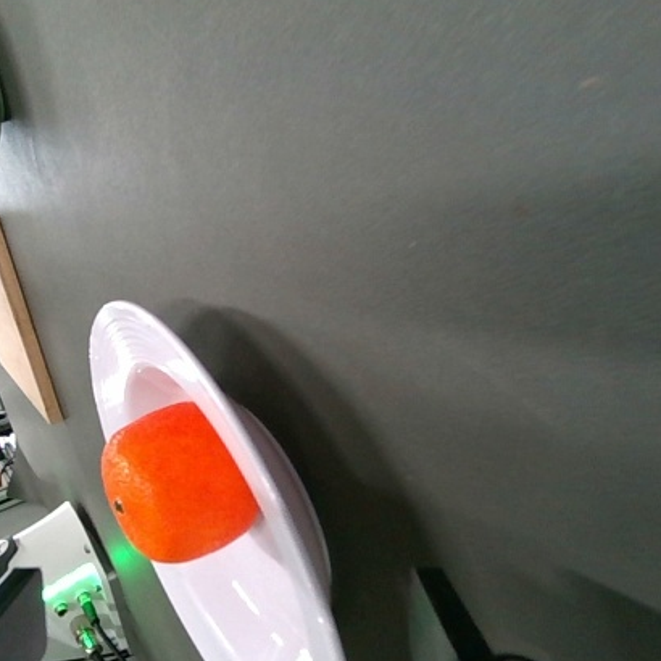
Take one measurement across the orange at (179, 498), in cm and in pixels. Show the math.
Physical size ≈ 6.4 cm
Opposite edges: (135, 420), (210, 552)
Apparent size = √((210 − 135)² + (552 − 420)²) = 152 px
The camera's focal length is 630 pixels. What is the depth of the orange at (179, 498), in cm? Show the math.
Depth = focal length × physical size / apparent size = 630 × 6.4 / 152 = 26.5 cm
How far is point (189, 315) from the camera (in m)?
0.282
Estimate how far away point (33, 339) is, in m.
0.656
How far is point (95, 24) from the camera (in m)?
0.263
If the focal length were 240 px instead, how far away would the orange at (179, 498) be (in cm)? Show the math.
Depth = focal length × physical size / apparent size = 240 × 6.4 / 152 = 10.1 cm
